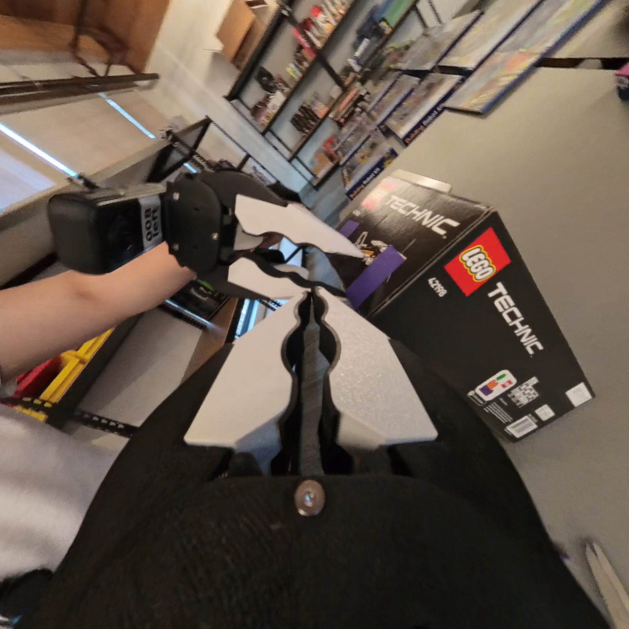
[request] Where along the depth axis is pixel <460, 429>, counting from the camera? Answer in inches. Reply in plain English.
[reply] Relative to the camera, pixel <460, 429> sits at a depth of 2.6 in.
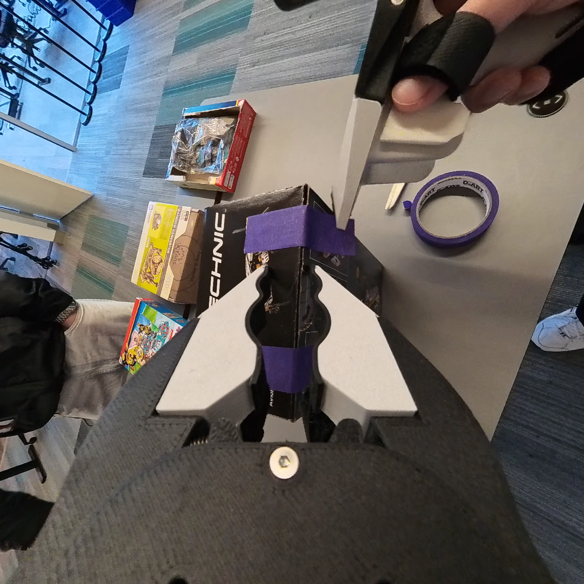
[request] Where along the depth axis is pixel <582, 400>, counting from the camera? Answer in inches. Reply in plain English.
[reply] Relative to the camera, pixel <582, 400> sits at a depth of 30.0 in.
